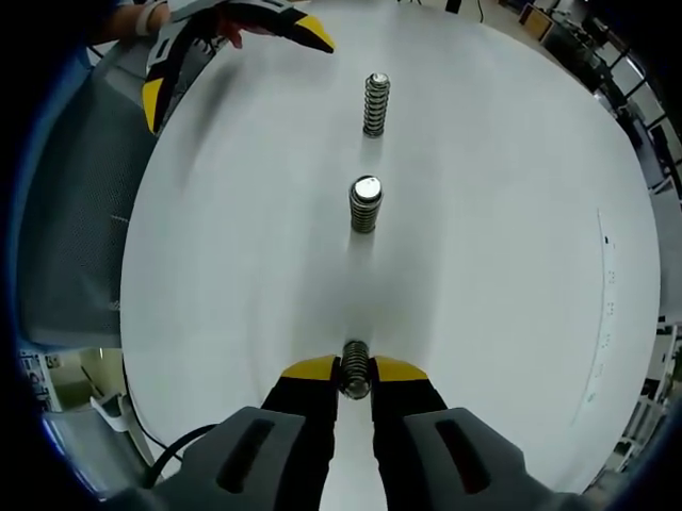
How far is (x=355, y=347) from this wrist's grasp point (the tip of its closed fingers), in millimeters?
11

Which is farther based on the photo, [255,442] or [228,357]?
[228,357]

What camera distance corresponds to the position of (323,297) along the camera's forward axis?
0.474 ft

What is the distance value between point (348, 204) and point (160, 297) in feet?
0.598

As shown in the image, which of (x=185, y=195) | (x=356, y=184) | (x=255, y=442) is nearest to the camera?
(x=255, y=442)

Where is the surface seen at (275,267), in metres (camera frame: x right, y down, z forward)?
(-0.051, 0.005, 0.148)

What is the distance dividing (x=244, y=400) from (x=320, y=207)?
0.519 feet

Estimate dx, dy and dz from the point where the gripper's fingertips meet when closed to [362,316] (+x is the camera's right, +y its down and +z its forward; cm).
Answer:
(0.4, -2.5, 1.7)

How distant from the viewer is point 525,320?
0.455 feet

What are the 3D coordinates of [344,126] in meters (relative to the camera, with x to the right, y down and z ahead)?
(-0.004, -0.109, 0.161)

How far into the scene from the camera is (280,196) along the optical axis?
0.154 meters

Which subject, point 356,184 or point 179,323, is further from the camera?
point 179,323

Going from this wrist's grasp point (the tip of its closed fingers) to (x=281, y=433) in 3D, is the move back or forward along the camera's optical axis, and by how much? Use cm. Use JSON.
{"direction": "back", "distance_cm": 8.0}

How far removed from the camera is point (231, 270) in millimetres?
148

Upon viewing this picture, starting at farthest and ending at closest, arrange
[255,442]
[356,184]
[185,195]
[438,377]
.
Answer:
[185,195], [438,377], [356,184], [255,442]

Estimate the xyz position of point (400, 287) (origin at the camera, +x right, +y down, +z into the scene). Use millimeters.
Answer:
(33, 18, 144)

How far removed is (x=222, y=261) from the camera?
0.149 m

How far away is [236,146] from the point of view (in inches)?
6.35

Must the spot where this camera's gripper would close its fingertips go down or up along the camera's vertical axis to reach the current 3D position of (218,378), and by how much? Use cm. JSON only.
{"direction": "down", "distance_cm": 3.1}

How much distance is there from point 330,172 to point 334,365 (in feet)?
0.416

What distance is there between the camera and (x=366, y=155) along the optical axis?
15.7 cm

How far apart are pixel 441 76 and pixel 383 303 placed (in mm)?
245

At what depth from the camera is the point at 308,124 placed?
0.531 feet

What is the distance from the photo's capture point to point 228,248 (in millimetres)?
150

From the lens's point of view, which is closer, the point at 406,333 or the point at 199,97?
the point at 406,333

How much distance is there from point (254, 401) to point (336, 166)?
188 mm

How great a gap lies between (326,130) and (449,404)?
234 millimetres
